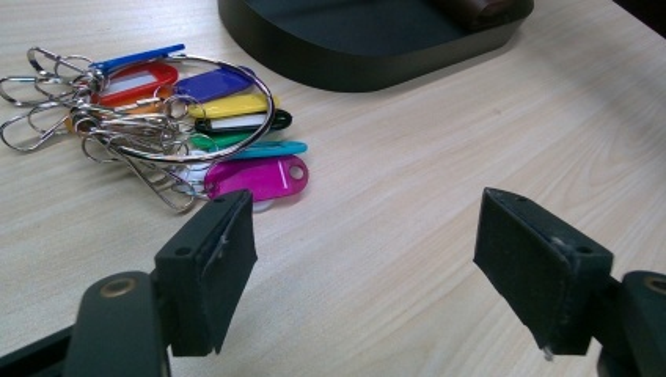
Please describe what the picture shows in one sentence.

The picture shows the two dark jaws of a gripper above a light wood-grain table, on which lie a metal ring holding colourful tags and metal clips, and a black tray containing a partly visible brown object.

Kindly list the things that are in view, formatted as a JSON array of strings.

["gripper jaws", "metal ring", "colourful plastic tags", "metal clips", "black tray", "brown object", "wood-grain table"]

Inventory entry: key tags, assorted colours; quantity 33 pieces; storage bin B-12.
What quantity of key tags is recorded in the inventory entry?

33 pieces

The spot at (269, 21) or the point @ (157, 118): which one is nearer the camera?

point @ (157, 118)

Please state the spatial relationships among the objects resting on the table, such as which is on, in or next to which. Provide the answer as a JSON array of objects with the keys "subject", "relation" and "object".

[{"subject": "ring of colourful tags", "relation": "on", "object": "table"}, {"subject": "black tray", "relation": "on", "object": "table"}, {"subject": "ring of colourful tags", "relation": "next to", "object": "black tray"}, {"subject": "brown object", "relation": "in", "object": "black tray"}]

